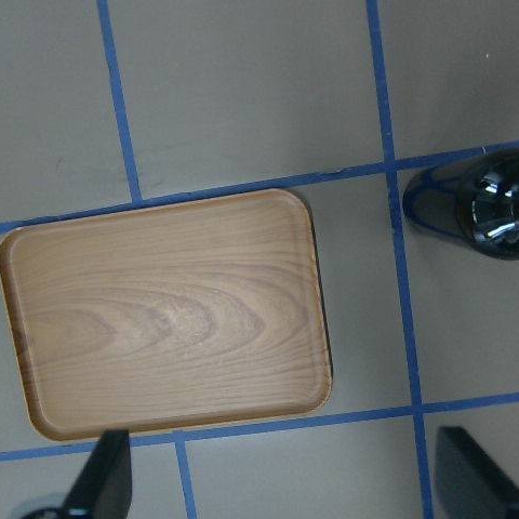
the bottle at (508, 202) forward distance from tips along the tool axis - 146 mm.
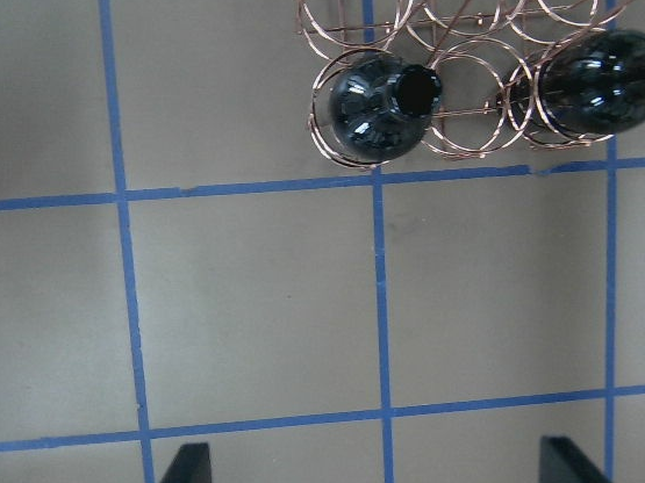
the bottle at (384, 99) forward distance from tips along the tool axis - 141 mm.
